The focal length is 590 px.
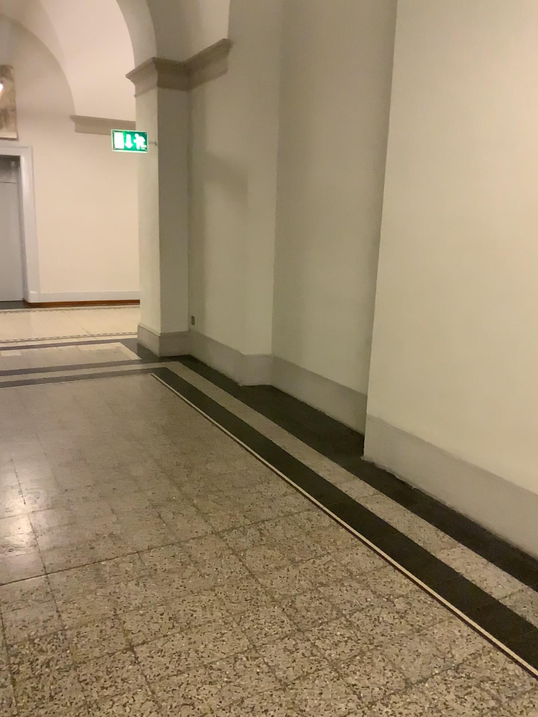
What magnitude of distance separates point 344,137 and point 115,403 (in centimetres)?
272

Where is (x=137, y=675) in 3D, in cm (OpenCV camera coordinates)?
(-45, 111, 203)

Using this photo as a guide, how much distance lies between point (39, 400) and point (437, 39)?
3.85 m

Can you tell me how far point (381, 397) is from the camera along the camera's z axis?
12.8 ft

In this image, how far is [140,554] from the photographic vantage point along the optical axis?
274cm

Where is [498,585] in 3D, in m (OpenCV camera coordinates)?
(1.00, 1.02, 2.58)

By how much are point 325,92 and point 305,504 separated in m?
3.07

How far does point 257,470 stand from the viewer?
3699 mm

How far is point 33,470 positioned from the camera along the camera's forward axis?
3.58 meters

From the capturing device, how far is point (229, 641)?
2.20m

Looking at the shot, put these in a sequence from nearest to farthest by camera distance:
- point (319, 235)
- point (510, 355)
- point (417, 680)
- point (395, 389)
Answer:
1. point (417, 680)
2. point (510, 355)
3. point (395, 389)
4. point (319, 235)

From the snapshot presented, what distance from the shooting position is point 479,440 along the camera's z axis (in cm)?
310

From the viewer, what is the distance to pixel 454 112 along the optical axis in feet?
10.1

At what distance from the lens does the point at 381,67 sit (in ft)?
12.9

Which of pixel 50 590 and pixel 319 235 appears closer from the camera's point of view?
pixel 50 590

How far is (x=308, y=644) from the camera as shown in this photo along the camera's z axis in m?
2.20

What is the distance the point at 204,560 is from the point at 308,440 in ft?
5.37

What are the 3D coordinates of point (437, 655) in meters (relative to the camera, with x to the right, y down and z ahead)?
(0.62, 1.11, 2.17)

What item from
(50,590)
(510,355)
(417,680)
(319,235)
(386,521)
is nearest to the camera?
(417,680)

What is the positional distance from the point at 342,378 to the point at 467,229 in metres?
1.83

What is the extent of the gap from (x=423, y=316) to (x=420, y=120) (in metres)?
1.09

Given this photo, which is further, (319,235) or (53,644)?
(319,235)

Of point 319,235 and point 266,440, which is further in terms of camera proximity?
point 319,235
